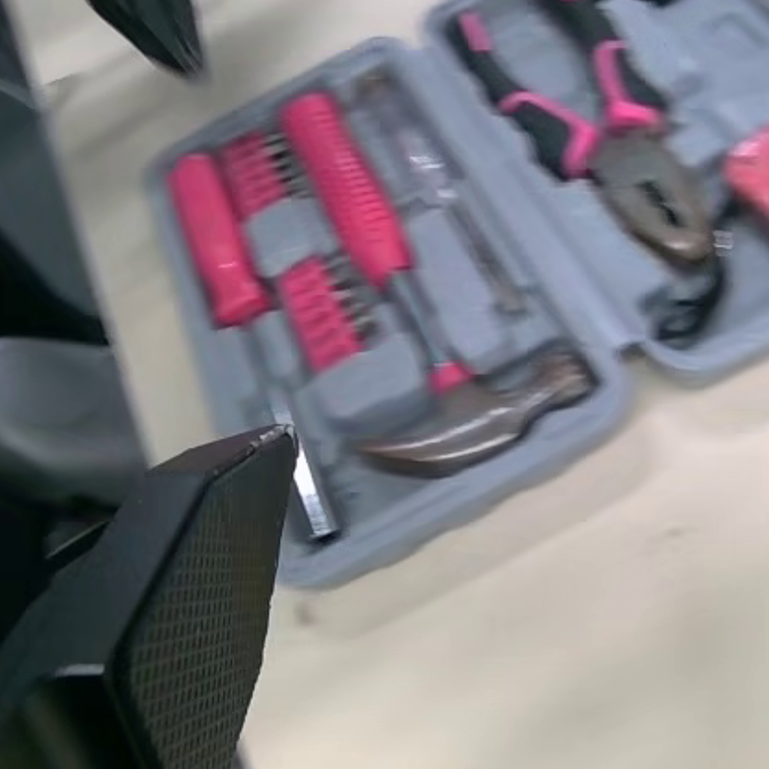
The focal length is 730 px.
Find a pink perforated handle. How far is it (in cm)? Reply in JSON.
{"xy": [212, 227], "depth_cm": 27.3}
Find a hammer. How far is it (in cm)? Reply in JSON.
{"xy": [482, 421], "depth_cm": 21.4}
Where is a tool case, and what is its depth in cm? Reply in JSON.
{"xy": [760, 37], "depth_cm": 26.0}
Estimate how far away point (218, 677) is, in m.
0.07
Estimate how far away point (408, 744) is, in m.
0.19
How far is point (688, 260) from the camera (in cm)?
22.2
